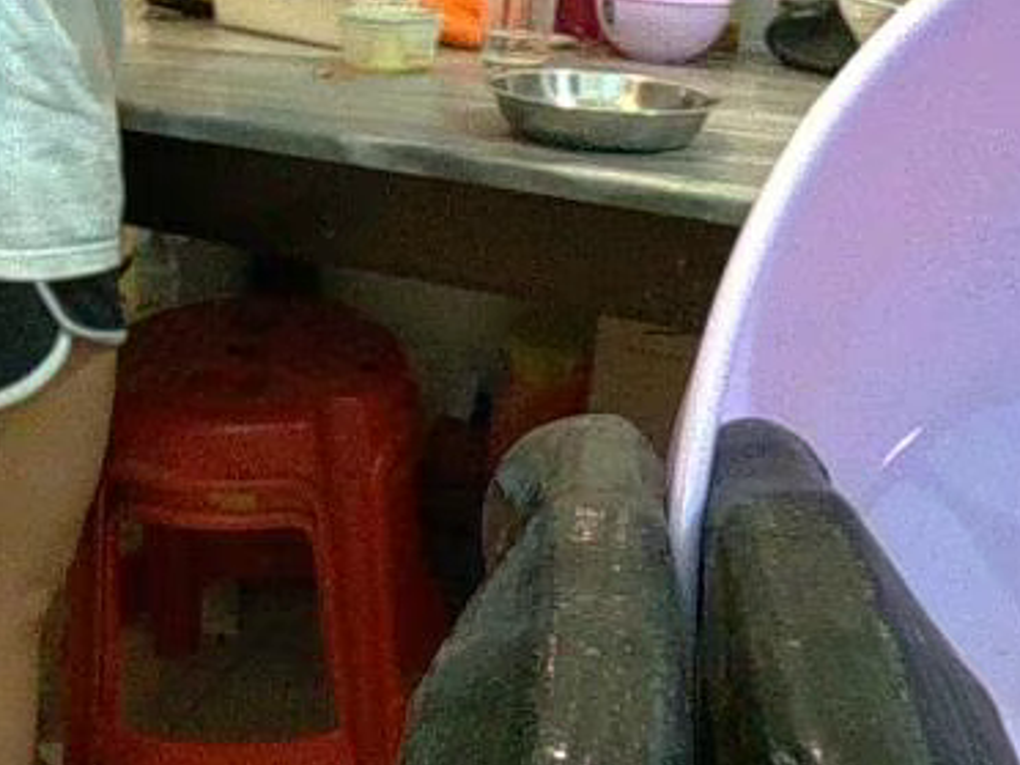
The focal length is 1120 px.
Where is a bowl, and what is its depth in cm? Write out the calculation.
Position in the image: (648, 23)
Edges: (603, 22), (723, 27)
Size in pixels = sqrt((723 - 603)^2 + (27 - 22)^2) = 120 px
Real size ≈ 12.3 cm
Depth = focal length * real size / size in pixels = 1120 * 12.3 / 120 = 114.8 cm
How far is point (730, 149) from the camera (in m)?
0.778
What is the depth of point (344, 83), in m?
0.891
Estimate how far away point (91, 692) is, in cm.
103.9
